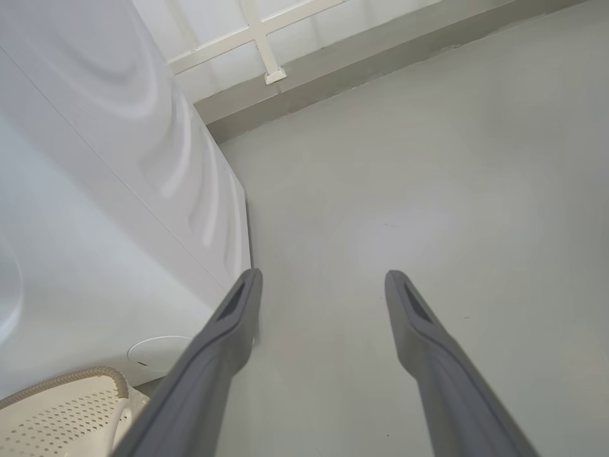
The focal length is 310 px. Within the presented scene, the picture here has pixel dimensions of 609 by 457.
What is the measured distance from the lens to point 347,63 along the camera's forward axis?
0.983 meters

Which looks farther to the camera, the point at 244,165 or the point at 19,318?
the point at 244,165

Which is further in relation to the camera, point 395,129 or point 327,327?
point 395,129

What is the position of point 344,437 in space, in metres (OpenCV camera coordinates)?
(0.048, 0.259, 0.364)

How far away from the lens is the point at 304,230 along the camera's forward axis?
0.653 meters

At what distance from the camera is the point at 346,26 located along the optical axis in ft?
3.707

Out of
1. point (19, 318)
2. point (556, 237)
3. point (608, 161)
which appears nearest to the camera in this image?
point (19, 318)

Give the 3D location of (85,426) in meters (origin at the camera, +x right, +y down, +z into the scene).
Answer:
(-0.348, 0.312, 0.465)

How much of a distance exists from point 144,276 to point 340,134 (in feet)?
2.186

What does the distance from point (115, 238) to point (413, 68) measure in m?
1.006

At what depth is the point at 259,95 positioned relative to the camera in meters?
1.036

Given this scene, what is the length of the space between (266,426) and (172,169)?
14.71 inches

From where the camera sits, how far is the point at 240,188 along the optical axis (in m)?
0.765

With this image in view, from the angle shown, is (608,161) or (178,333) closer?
(178,333)

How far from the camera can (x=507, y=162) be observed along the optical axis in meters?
0.591

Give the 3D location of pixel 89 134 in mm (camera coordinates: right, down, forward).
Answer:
(-196, -86, 292)

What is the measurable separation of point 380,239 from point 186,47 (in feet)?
2.996

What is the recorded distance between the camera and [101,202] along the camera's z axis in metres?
0.273

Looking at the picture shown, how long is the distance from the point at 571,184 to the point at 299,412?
570 mm

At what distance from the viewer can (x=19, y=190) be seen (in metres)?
0.247

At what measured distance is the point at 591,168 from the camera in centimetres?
51.6

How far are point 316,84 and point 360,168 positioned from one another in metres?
0.412

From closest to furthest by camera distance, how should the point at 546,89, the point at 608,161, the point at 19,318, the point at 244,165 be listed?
1. the point at 19,318
2. the point at 608,161
3. the point at 546,89
4. the point at 244,165
